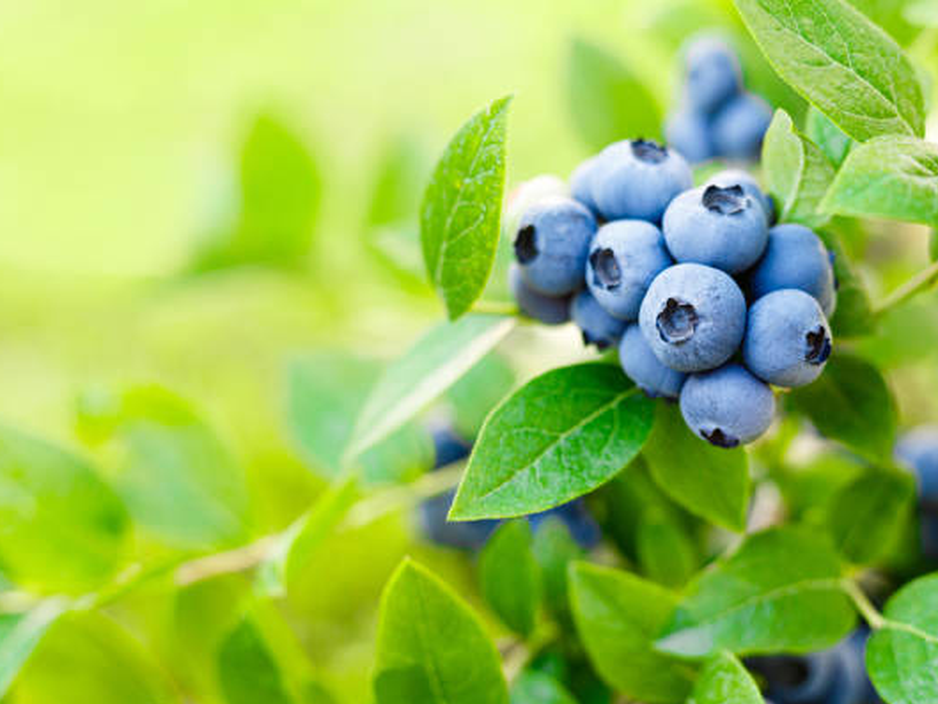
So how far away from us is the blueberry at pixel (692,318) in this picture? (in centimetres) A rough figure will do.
21 cm
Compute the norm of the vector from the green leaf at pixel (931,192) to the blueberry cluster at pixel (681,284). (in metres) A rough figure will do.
0.04 m
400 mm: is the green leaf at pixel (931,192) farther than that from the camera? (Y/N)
N
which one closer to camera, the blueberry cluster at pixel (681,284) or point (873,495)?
the blueberry cluster at pixel (681,284)
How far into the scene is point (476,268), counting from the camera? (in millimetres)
237 mm
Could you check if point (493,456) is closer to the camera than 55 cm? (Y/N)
Y
